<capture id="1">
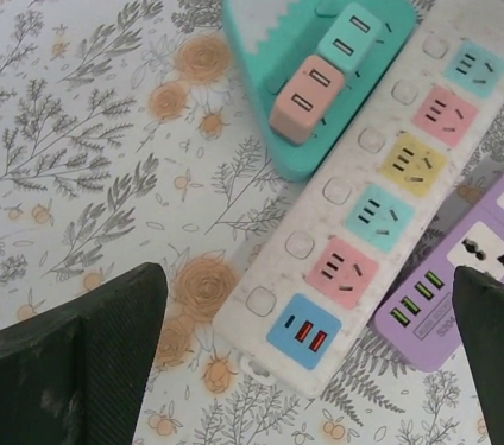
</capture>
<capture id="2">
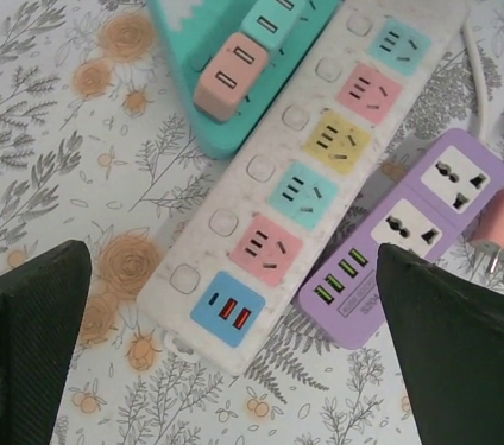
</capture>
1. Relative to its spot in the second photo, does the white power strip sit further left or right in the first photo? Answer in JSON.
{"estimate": "right"}
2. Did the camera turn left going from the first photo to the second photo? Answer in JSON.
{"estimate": "no"}
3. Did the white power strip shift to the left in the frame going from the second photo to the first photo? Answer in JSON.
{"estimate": "no"}
